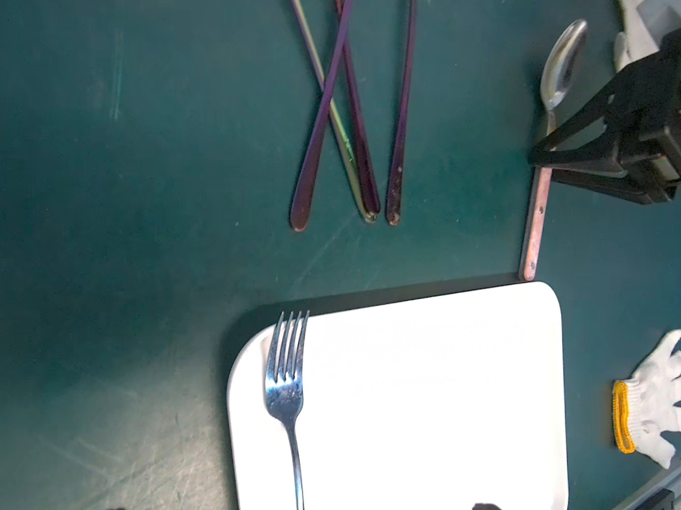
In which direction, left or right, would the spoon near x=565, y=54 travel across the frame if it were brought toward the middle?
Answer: Left
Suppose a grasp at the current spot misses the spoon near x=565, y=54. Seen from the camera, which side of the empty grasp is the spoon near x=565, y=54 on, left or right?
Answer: Right
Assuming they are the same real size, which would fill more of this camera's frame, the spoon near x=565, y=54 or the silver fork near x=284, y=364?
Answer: The silver fork
